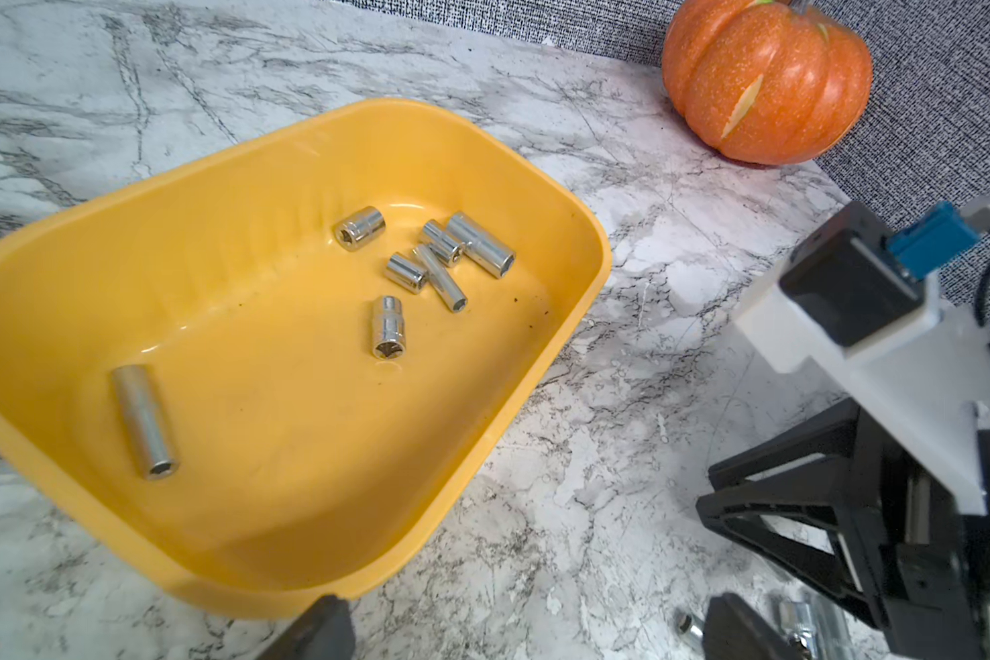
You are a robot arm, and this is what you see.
- If the slim socket at (141,411) marks the destination, how far should the orange pumpkin at (768,73) travel left/right, up/down and forward/back as the camera sees it? Use mm.
= 371 to the left, then 264 down, then 244 back
- Camera-relative depth: does the orange pumpkin move closer or farther to get to the chrome socket at (486,249)?
= closer
- The chrome socket at (486,249): which way does the orange pumpkin have to move to get there, right or left?
= left
- In the frame, which way do you look from the chrome socket at (486,249) to find the orange pumpkin: down or up?
= up
